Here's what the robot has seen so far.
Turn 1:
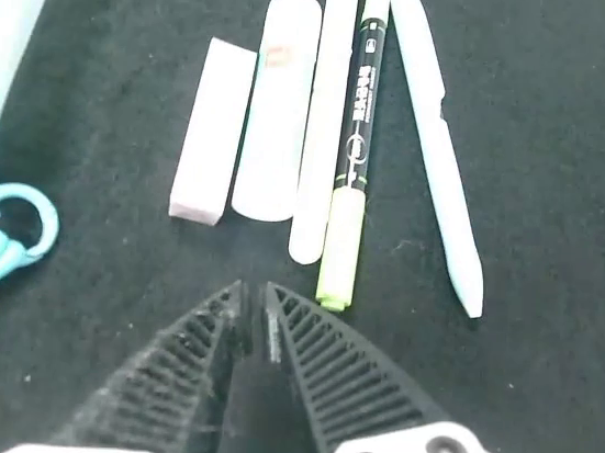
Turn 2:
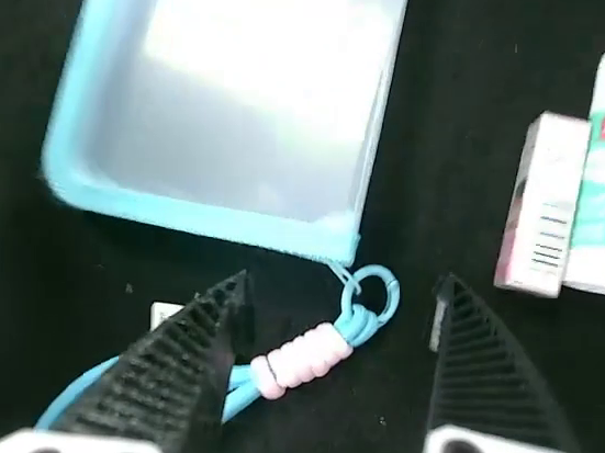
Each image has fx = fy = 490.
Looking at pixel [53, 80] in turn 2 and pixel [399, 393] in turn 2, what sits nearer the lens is pixel [399, 393] in turn 2.
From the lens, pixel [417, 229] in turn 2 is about 187 millimeters away.
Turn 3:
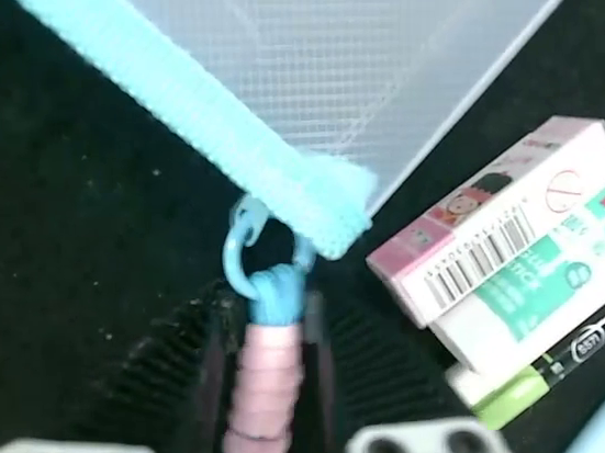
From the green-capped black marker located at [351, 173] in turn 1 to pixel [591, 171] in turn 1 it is 112 millimeters.
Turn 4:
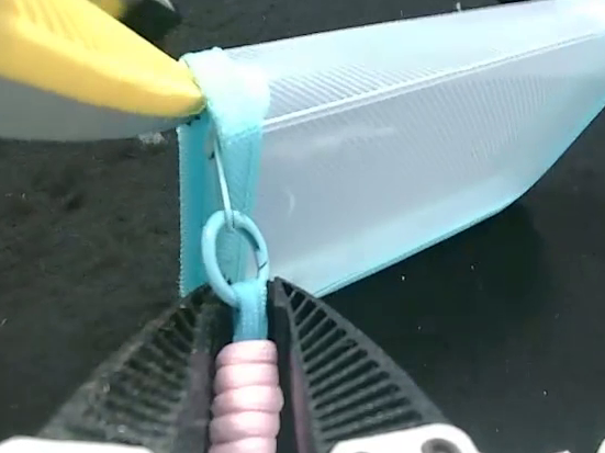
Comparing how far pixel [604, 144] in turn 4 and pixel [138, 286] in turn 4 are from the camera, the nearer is pixel [138, 286] in turn 4.
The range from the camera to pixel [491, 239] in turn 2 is 183 millimeters.
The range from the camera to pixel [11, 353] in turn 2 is 198 millimeters.
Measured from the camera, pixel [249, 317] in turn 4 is 120 millimeters away.
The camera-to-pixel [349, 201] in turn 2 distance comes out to 189 millimeters.
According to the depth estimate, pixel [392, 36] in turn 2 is 199 millimeters from the camera.
